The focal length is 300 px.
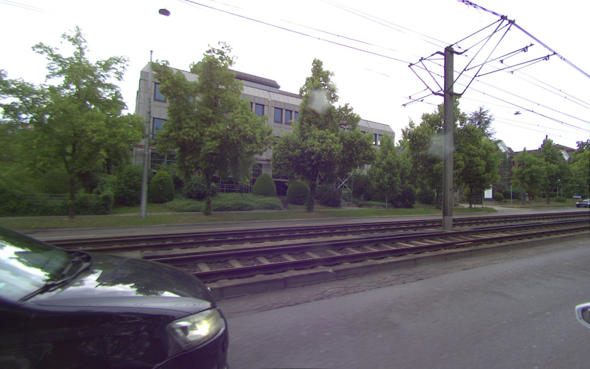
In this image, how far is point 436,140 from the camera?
30849 millimetres

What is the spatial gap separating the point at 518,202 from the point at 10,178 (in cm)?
5631

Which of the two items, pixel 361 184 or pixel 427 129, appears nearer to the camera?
pixel 427 129

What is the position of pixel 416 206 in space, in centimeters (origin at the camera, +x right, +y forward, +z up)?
(1244, 3155, -196)

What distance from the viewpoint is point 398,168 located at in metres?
27.2

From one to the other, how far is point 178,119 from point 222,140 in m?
2.84

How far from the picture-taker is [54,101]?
13.8 m

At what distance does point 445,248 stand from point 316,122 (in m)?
16.8

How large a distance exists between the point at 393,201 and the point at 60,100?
31.9 metres

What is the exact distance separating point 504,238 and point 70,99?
65.3ft

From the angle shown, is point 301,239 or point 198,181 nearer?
point 301,239

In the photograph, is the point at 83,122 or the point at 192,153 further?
the point at 192,153

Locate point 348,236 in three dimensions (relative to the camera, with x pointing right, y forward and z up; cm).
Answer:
(160, 947, -149)

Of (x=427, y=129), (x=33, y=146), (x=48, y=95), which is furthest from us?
(x=427, y=129)

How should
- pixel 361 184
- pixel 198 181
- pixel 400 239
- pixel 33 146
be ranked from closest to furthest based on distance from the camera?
1. pixel 400 239
2. pixel 33 146
3. pixel 198 181
4. pixel 361 184

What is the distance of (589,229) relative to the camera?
11.3 meters

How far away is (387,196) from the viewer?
112 feet

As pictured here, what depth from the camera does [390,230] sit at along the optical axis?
1070 centimetres

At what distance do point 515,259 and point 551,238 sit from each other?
13.8 feet

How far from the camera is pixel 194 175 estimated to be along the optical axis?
84.5 ft

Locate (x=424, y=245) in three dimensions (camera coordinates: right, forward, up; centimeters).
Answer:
(335, 793, -148)

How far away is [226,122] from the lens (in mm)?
18738

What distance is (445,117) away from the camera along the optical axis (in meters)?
12.6
